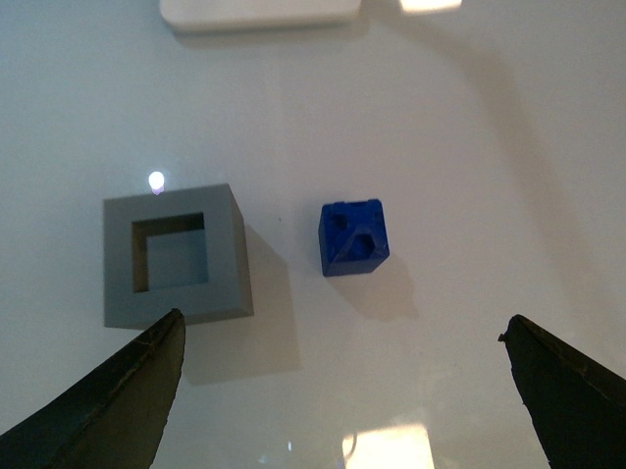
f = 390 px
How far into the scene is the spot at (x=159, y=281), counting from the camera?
about 26.5 centimeters
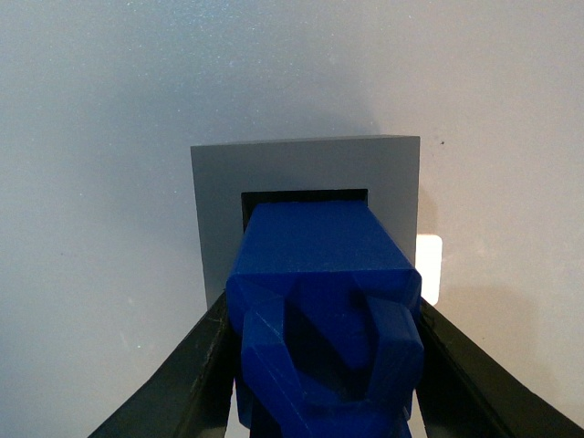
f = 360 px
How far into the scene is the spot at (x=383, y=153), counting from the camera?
about 13.9 centimeters
